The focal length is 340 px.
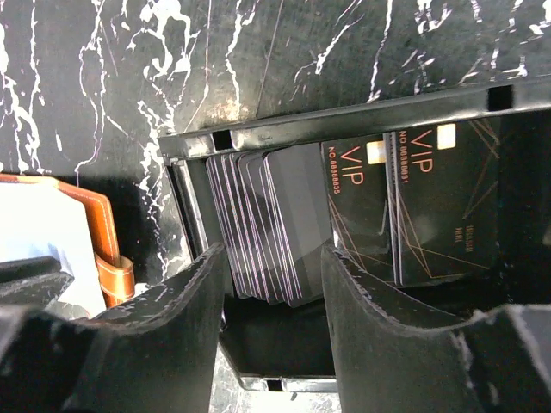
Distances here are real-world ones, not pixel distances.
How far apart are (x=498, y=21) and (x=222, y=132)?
0.464 ft

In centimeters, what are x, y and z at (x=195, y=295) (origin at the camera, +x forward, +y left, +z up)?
(9.1, 2.3, -2.3)

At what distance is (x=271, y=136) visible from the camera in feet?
0.385

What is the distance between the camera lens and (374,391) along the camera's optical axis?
0.234 feet

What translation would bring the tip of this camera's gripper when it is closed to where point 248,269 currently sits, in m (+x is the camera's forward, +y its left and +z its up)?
(0.043, 0.016, -0.015)

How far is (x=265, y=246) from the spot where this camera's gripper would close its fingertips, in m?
0.036

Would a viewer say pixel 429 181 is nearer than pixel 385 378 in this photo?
No

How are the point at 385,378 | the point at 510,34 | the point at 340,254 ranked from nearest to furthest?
1. the point at 385,378
2. the point at 340,254
3. the point at 510,34

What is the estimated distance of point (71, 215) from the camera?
0.207 metres

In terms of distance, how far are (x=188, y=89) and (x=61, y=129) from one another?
0.099 meters

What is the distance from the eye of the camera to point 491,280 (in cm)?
17.5

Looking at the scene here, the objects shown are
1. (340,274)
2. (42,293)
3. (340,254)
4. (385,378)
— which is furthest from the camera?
(42,293)

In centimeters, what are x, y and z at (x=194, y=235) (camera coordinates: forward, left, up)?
(18.0, 4.5, -1.3)

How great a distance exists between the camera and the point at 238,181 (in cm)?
17.5

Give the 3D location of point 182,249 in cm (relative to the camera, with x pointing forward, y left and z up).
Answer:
(23.6, 6.8, -2.7)

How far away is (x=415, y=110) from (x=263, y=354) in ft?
0.427

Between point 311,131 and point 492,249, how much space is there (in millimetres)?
124

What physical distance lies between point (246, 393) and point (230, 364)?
12.4 centimetres

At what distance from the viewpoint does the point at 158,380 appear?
2.53 inches

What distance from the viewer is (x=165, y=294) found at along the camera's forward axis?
8.9cm

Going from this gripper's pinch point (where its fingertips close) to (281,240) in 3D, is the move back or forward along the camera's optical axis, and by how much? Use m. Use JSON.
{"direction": "forward", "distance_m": 0.034}

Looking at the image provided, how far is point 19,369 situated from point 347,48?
18.2 cm

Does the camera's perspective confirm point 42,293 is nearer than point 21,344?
No

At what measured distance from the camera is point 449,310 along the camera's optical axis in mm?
168

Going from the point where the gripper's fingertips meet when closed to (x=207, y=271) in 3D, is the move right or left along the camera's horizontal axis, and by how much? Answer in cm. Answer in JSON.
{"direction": "left", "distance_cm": 2.1}

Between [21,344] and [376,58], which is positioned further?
[376,58]

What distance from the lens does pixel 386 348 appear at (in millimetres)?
62
